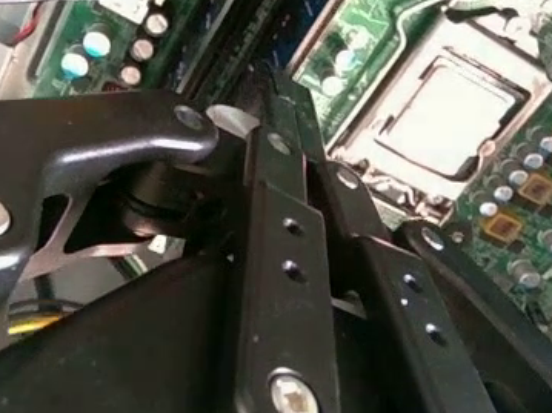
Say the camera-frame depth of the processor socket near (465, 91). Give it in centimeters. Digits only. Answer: 18.7
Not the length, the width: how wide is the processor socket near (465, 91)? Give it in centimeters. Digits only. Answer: 5.6
